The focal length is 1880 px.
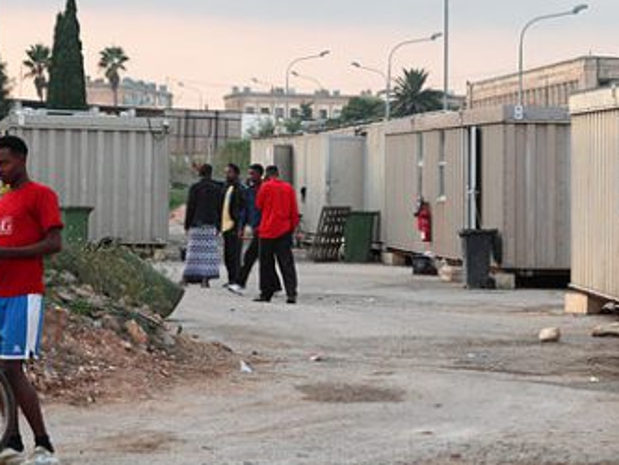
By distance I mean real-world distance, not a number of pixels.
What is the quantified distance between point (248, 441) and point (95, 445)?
3.18ft

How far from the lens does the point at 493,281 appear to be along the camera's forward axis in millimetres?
28262

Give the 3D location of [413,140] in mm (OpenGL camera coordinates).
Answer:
(1889, 1670, -34097)

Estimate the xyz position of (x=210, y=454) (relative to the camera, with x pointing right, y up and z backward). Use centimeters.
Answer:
(-60, -135, -1148)

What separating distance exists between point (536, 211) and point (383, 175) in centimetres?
982

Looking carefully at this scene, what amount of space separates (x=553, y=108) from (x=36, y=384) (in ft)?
50.2

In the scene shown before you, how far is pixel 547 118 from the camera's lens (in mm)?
27697

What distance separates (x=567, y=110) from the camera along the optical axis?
2716 cm

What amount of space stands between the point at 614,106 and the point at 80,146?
43.5ft

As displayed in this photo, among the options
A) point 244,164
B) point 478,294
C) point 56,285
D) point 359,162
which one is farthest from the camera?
point 244,164

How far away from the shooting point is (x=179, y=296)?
18.5m

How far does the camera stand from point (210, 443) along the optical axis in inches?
473

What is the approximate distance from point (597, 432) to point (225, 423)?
257cm

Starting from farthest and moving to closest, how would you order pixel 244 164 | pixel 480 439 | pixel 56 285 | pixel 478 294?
pixel 244 164 → pixel 478 294 → pixel 56 285 → pixel 480 439

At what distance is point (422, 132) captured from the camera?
3303 centimetres

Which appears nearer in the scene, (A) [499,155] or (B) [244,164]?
(A) [499,155]

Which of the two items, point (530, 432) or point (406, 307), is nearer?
point (530, 432)

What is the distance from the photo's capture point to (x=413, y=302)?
25151 mm

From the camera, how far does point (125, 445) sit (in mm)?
11957

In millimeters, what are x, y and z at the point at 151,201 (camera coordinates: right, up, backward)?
(-2781, 541, -33261)

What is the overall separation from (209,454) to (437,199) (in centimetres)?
2041

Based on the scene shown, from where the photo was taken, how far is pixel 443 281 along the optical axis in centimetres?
3024

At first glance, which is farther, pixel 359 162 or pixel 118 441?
pixel 359 162
